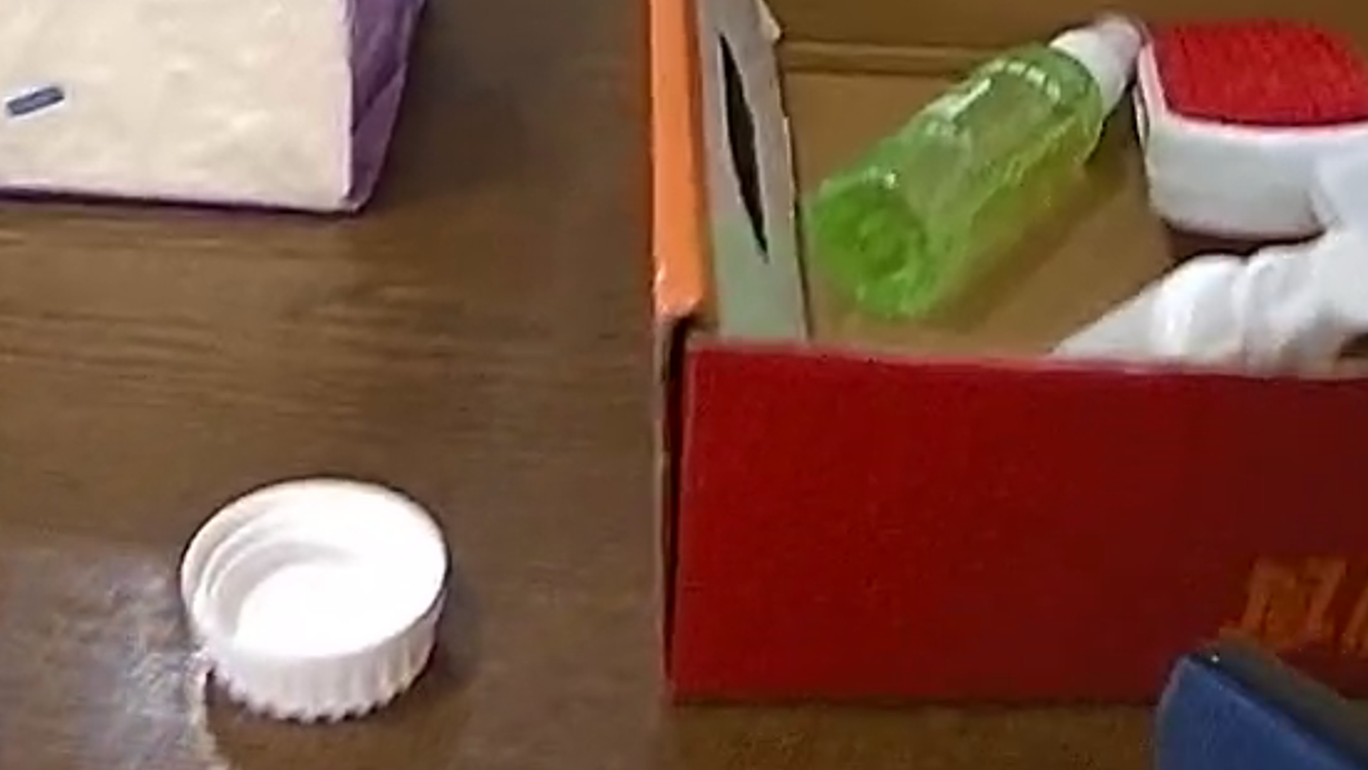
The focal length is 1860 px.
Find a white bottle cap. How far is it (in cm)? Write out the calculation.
Location: (314, 602)
Opposite edges: (180, 601), (448, 601)
Span in the image = 448 - 180 = 268 px
Real span ≈ 4.2 cm
Depth = focal length · real span / span in the image = 1860 · 4.2 / 268 = 29.1 cm
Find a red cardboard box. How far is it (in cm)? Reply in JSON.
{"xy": [1329, 507], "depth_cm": 25.5}
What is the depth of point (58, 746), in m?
0.272
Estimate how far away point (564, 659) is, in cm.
29.3
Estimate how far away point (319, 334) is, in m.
0.371
